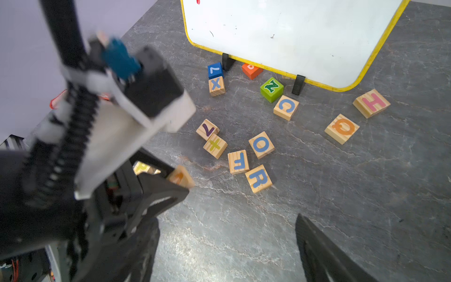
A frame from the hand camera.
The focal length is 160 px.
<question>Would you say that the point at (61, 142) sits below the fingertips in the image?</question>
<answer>No.</answer>
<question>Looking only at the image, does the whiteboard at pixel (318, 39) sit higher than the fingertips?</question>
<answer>Yes.</answer>
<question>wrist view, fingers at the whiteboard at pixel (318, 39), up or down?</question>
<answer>Up.</answer>
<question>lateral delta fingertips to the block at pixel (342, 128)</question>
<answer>Right 6.4 in.</answer>
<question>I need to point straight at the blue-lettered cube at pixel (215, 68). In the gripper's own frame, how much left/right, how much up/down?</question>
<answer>Left 1.0 in / up 2.4 in.</answer>
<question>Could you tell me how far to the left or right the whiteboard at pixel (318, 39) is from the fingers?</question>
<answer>Right 4.9 in.</answer>
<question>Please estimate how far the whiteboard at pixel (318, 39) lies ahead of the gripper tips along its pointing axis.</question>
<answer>7.4 in.</answer>
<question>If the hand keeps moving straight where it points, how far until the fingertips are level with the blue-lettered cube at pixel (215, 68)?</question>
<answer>11.0 in.</answer>
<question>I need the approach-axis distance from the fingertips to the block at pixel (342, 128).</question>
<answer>5.7 in.</answer>
